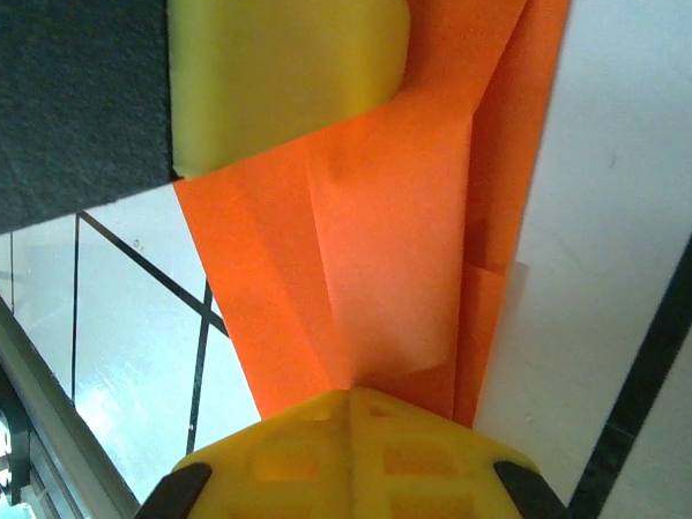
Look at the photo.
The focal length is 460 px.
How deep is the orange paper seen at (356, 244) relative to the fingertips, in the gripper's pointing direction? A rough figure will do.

1cm

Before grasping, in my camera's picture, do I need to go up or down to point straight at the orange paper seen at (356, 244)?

Up

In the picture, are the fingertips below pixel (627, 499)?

No

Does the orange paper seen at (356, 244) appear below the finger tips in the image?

No

